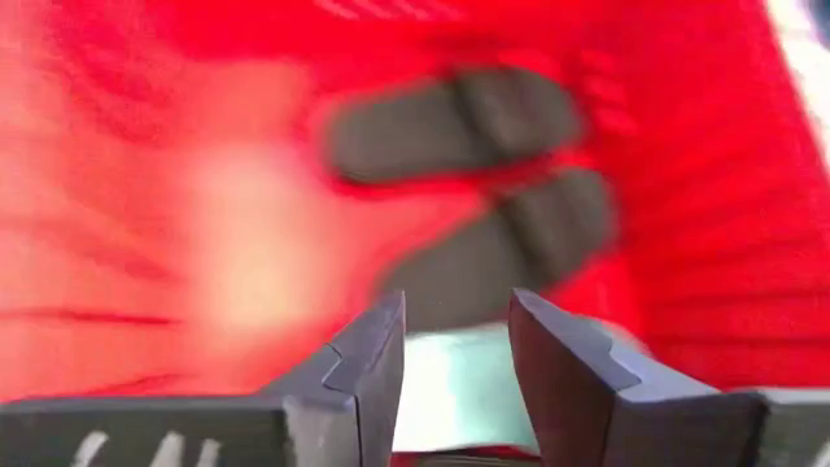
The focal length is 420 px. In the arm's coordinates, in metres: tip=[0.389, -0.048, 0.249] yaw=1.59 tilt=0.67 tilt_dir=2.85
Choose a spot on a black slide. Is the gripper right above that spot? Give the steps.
Black slide: pixel (480, 121)
Spot straight below the gripper: (363, 337)
Gap right in the picture: about 0.102 m
Gap up in the picture: about 0.199 m
Picture right, in the arm's axes = (cos(yaw), sin(yaw)) = (cos(1.59), sin(1.59)) = (-0.019, 1.000)
Picture up, in the arm's axes = (-sin(yaw), cos(yaw)) = (-1.000, -0.019)
Move = gap right * picture right + gap up * picture up = 0.102 * (-0.019, 1.000) + 0.199 * (-1.000, -0.019) = (-0.201, 0.098) m
Target = tip + move = (0.389, -0.048) + (-0.201, 0.098) = (0.188, 0.050) m
Distance to move = sqrt((-0.201)^2 + 0.098^2) = 0.224 m
Lined up (within 0.02 m)? 0.224 >= 0.02, so no
